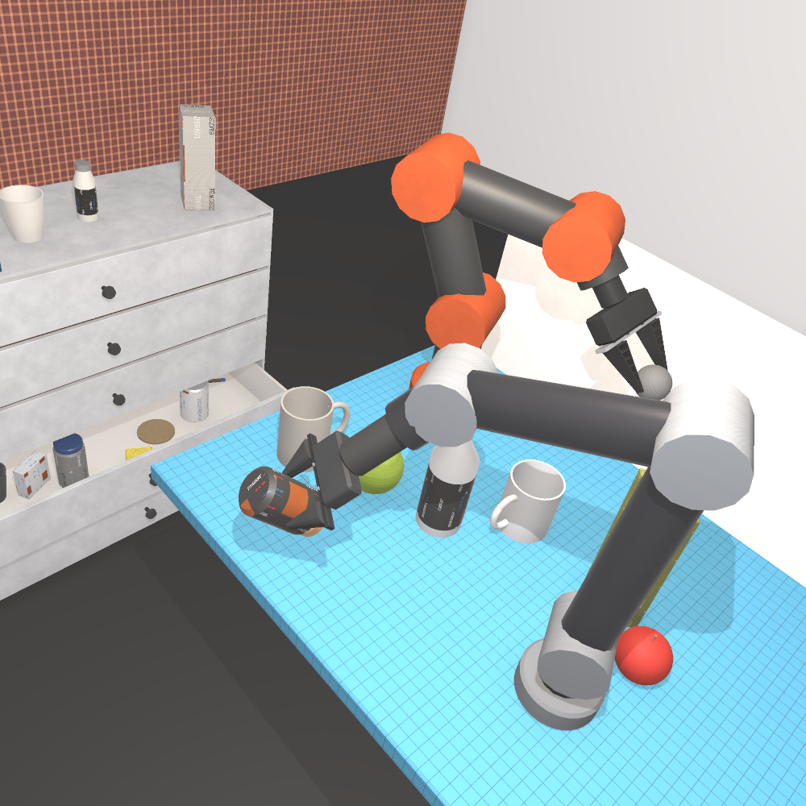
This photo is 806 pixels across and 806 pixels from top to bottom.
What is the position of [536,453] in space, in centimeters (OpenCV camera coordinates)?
(22.1, 8.3, 125.6)

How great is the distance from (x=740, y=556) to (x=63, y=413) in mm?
1377

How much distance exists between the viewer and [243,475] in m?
1.112

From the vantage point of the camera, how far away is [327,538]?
3.431 feet

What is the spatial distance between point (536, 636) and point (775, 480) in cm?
51.6

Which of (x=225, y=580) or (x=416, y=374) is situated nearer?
(x=416, y=374)

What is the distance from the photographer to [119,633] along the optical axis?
1683 mm

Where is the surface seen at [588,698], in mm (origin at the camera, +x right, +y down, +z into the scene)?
(206, 327, 839)

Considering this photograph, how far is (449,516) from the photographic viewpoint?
1053mm

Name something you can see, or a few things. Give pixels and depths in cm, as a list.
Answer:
- mug (526, 509): 105.7 cm
- jar (276, 499): 86.2 cm

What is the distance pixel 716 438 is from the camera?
1.981 ft

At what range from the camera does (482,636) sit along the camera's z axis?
96.4cm

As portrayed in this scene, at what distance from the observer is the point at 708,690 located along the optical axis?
95.6 cm

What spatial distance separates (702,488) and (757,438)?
656mm

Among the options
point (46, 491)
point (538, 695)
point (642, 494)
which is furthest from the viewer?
point (46, 491)

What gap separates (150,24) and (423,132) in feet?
5.668

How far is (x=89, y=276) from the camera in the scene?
152.5 cm

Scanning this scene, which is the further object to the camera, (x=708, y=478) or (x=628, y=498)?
(x=628, y=498)
